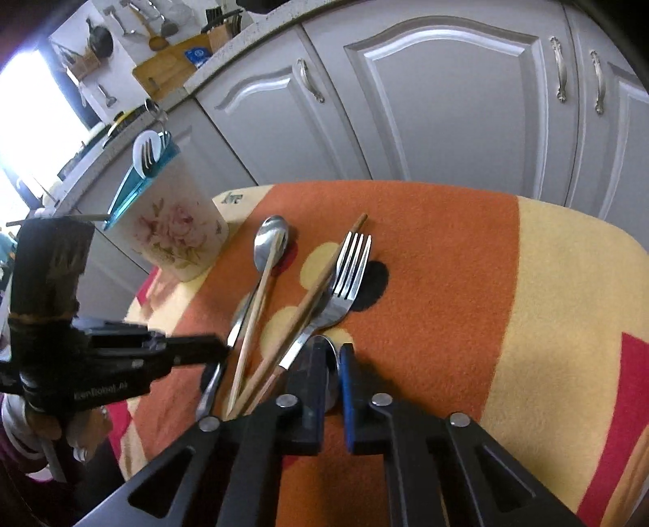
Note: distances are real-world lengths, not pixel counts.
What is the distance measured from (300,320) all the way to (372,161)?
1.572ft

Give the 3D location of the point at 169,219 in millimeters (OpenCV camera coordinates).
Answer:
(-146, -63, 193)

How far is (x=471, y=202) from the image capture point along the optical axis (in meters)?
0.15

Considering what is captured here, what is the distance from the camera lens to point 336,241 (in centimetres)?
18.8

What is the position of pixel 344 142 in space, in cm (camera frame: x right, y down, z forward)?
(4.0, -32.2, 48.6)

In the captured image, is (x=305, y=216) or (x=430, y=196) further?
(x=305, y=216)

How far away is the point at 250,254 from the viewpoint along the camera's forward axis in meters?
0.23

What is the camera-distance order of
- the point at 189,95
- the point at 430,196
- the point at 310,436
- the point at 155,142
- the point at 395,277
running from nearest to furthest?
the point at 310,436
the point at 395,277
the point at 430,196
the point at 155,142
the point at 189,95

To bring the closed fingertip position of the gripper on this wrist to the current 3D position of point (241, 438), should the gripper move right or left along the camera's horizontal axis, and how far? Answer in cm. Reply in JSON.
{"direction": "left", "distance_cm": 2.7}

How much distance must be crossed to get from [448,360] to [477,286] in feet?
0.15

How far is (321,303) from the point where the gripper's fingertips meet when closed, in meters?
0.04

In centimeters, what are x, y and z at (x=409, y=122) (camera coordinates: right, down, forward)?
(15.3, -30.3, 36.8)

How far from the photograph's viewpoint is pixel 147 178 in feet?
0.53

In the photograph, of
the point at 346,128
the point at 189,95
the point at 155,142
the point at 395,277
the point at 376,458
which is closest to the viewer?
the point at 376,458

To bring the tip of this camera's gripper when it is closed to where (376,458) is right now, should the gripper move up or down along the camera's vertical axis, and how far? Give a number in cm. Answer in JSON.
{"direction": "down", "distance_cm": 4.5}

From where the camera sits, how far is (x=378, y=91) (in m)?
0.34

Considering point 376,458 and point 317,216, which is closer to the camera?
point 376,458

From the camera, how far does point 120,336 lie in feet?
0.44

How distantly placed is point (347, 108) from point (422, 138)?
0.16 metres

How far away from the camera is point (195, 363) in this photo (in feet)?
0.49

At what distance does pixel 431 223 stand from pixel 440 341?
85 millimetres

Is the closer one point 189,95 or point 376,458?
point 376,458

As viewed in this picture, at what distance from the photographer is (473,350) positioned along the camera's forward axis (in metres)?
0.11

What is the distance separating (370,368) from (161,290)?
28.5cm

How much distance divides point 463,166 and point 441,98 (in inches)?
5.60

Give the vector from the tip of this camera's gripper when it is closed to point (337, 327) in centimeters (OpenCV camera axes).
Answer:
(0.5, -1.3, 1.8)

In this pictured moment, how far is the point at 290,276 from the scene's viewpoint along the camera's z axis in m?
0.19
